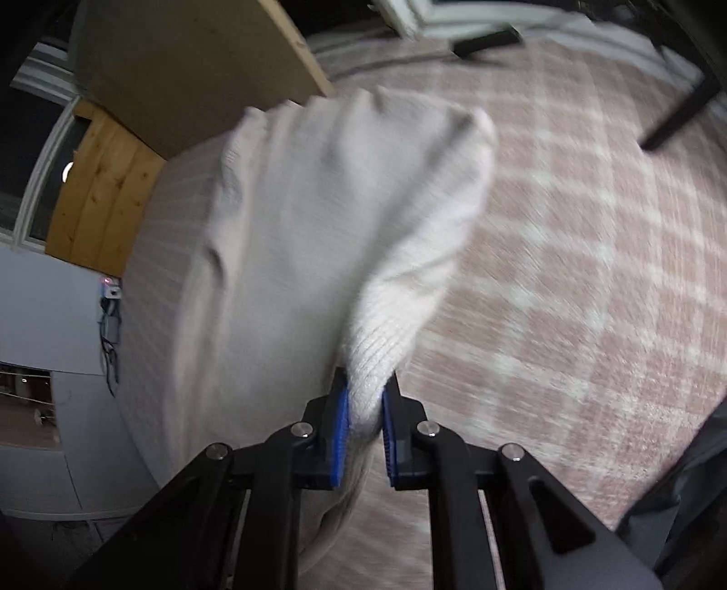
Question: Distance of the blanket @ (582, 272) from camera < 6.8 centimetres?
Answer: Nope

